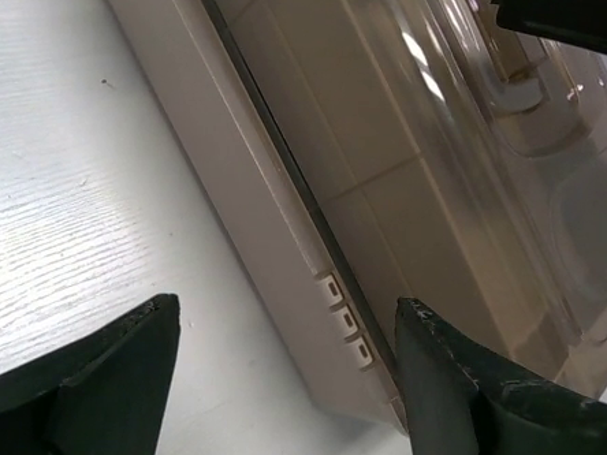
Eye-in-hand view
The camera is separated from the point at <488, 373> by 9 centimetres.
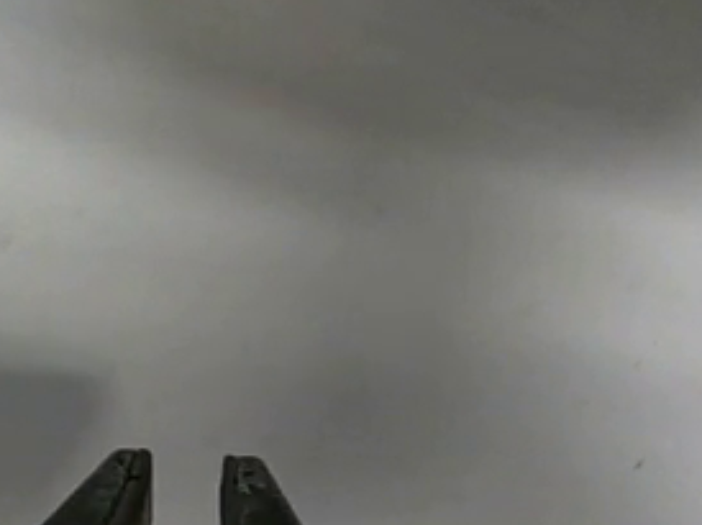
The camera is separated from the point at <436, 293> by 24 centimetres.
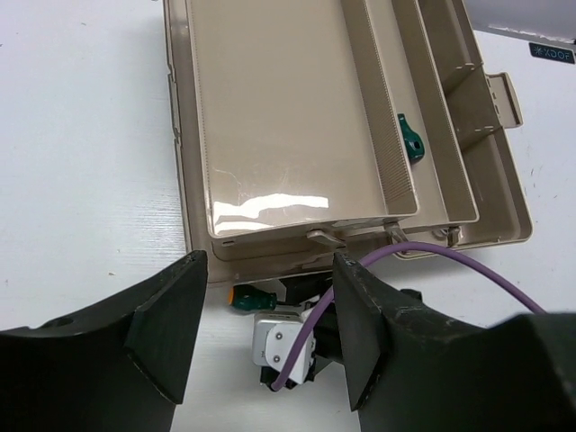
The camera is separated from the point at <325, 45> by 35 centimetres.
